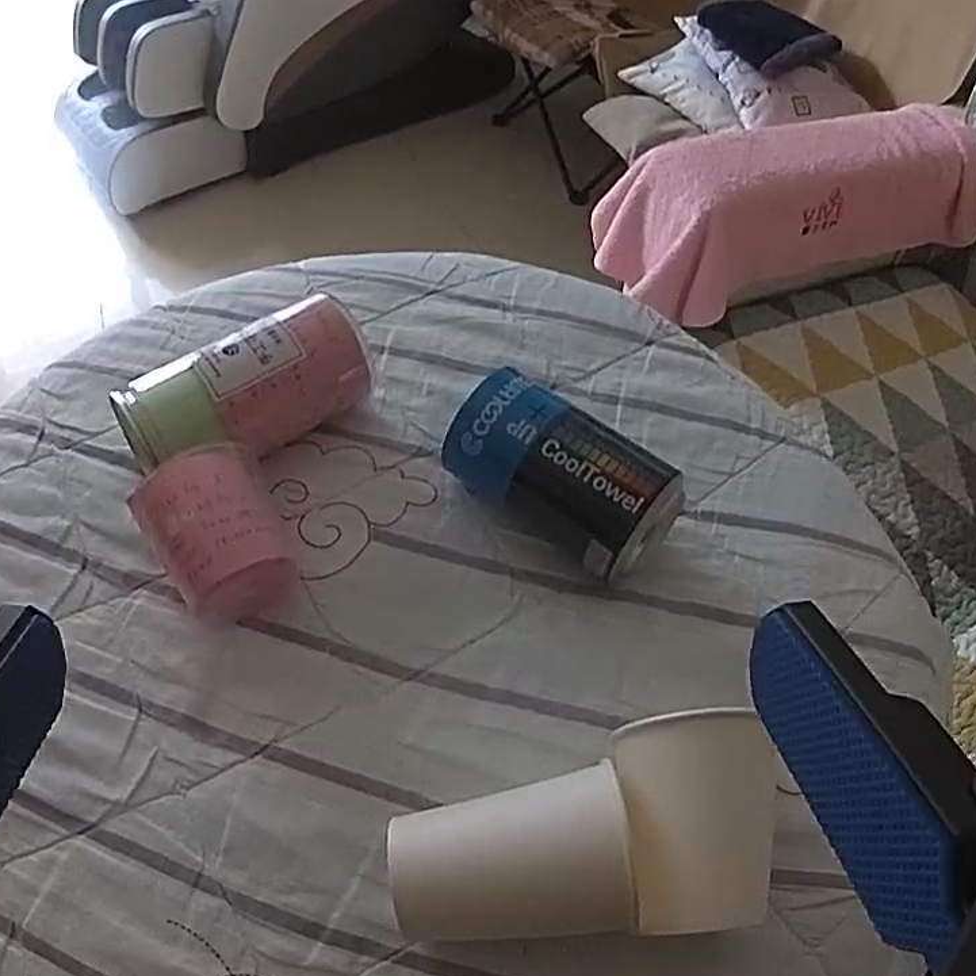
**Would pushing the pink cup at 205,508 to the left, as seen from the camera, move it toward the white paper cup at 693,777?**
No.

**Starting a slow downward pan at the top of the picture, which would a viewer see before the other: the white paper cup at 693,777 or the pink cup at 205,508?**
The pink cup.

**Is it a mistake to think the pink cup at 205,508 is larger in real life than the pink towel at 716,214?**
Yes.

